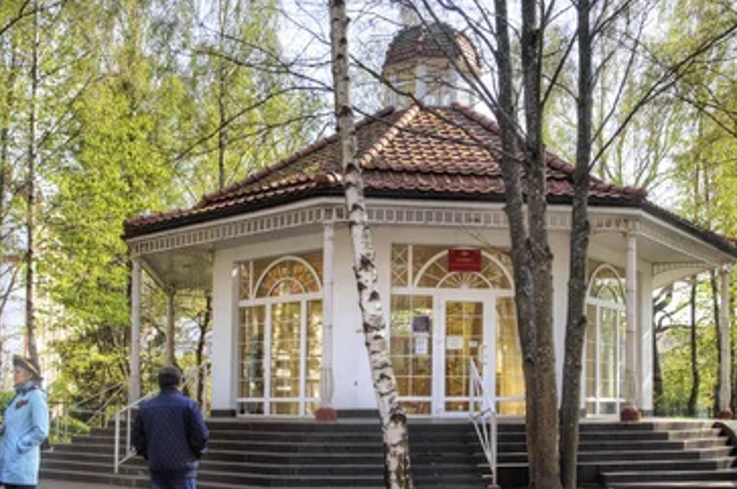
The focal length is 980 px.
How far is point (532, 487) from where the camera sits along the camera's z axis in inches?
514

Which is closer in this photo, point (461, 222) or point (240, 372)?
point (461, 222)

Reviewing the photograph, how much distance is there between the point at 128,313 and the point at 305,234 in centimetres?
949

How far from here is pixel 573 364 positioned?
13.3 metres

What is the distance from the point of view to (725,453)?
49.0 ft

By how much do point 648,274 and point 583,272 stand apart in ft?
25.1

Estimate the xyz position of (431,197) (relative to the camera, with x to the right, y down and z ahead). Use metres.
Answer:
(1.01, -0.74, 15.56)

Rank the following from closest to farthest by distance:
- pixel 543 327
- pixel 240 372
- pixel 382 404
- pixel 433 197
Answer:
pixel 382 404, pixel 543 327, pixel 433 197, pixel 240 372

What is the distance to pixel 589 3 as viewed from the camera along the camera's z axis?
43.4ft

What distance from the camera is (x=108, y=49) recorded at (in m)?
27.1

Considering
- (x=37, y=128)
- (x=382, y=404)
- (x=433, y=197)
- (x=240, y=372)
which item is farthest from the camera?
(x=37, y=128)

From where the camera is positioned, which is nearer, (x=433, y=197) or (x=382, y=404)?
(x=382, y=404)

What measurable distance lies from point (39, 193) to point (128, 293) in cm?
375

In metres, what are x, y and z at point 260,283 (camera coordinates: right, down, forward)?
(-2.04, 0.73, 18.58)

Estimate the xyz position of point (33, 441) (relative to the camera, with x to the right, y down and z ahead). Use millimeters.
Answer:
(-2714, 1598, 7970)

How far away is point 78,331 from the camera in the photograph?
27.6 m

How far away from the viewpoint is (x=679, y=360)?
3777 centimetres

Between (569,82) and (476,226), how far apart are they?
1133cm

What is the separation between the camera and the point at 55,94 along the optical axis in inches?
923

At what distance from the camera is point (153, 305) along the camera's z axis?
31.1 metres

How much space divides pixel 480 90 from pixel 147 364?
2106cm

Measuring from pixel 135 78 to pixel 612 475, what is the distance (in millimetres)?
19218

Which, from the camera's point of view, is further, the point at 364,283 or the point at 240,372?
the point at 240,372
